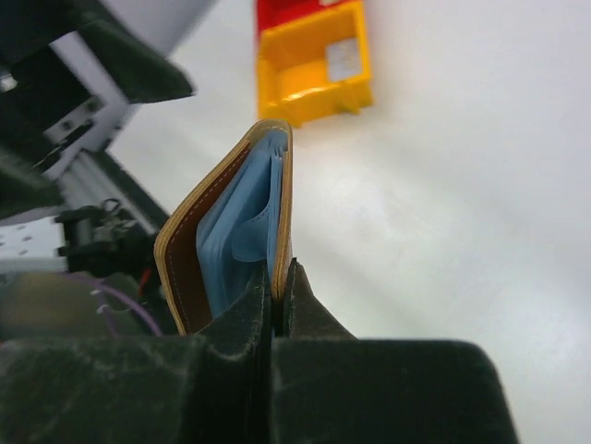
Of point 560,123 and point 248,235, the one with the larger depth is point 560,123.
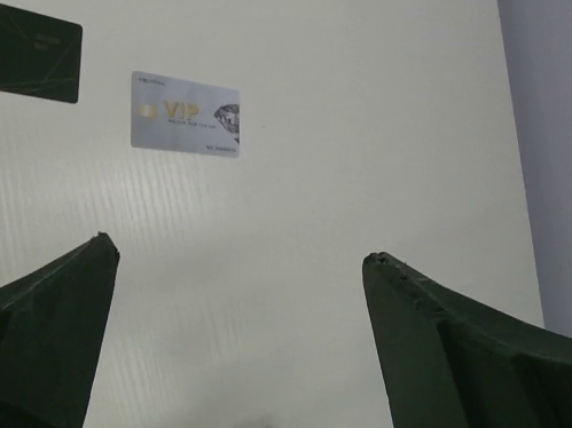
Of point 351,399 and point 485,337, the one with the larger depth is point 351,399.
